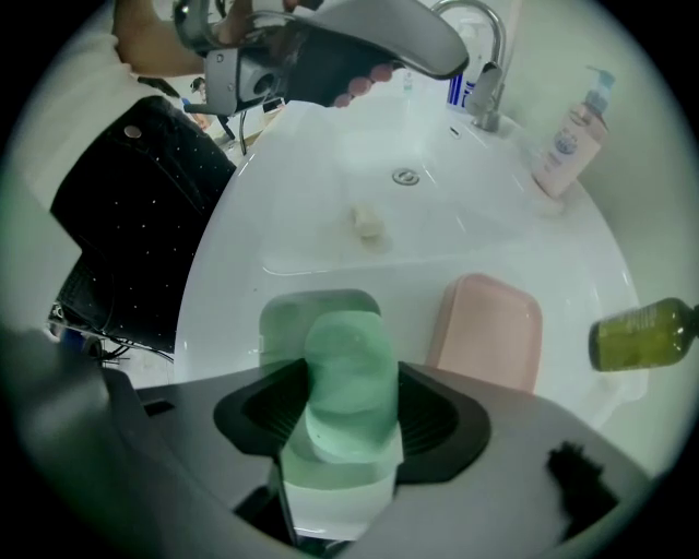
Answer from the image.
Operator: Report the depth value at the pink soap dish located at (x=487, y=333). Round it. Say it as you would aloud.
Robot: nine centimetres
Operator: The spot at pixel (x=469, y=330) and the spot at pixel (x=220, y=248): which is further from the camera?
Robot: the spot at pixel (x=220, y=248)
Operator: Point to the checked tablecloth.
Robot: not found
